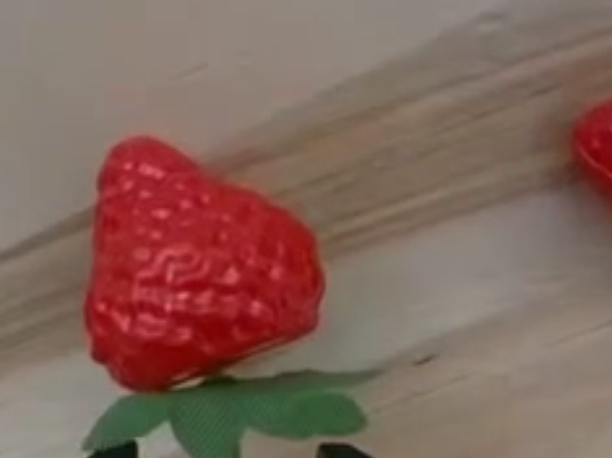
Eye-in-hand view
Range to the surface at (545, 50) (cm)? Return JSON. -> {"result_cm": 15.3}
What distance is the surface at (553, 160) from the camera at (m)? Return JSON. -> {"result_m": 0.159}
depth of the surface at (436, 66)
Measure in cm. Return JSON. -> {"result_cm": 15.1}
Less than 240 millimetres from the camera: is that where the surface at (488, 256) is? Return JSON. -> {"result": true}
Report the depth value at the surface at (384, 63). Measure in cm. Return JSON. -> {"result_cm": 14.9}
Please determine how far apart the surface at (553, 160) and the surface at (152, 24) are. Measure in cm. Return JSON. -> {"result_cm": 7.3}
